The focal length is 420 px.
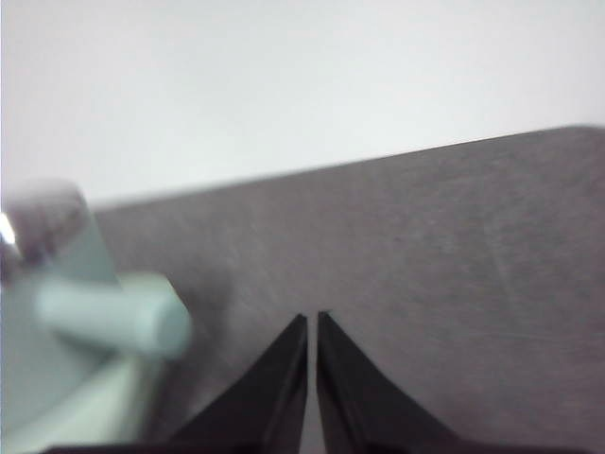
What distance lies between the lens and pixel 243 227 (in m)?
0.567

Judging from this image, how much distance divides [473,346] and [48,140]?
725 millimetres

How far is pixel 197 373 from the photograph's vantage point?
33.5cm

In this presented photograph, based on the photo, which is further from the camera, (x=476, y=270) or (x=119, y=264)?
(x=119, y=264)

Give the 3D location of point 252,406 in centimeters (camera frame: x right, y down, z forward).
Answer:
(-1.0, 3.2, 7.6)

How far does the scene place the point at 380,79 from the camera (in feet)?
2.209

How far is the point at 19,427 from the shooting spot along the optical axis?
9.42 inches

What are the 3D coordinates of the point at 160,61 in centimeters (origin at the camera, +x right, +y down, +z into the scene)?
(-23.1, -25.3, 66.2)

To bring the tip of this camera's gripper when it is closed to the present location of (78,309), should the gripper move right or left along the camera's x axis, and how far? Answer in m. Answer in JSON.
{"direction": "left", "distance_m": 0.122}

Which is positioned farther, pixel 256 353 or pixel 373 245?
pixel 373 245

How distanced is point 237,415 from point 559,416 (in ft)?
0.812

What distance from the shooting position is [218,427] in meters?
0.070

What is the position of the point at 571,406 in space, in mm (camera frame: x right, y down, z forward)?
(155, 107, 253)

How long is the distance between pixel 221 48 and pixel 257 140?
0.149 metres

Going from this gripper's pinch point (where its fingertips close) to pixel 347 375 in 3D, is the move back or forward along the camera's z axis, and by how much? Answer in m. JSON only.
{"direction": "back", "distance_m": 0.038}

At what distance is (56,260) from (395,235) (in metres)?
0.334

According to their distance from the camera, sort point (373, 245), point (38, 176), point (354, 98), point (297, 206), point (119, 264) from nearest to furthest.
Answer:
1. point (373, 245)
2. point (119, 264)
3. point (297, 206)
4. point (354, 98)
5. point (38, 176)

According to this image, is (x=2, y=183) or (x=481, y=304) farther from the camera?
(x=2, y=183)

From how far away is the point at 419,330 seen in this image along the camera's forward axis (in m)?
0.332

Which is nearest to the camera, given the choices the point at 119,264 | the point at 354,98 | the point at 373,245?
the point at 373,245

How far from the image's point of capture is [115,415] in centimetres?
24.2

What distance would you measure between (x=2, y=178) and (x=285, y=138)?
0.500 metres

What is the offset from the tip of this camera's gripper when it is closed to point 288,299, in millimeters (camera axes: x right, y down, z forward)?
(-21, 40, 277)

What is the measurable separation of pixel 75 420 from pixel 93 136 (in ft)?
1.922

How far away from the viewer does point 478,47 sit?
65.3 cm

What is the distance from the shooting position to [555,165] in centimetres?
57.2

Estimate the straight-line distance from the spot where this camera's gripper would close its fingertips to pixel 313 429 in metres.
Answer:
0.177
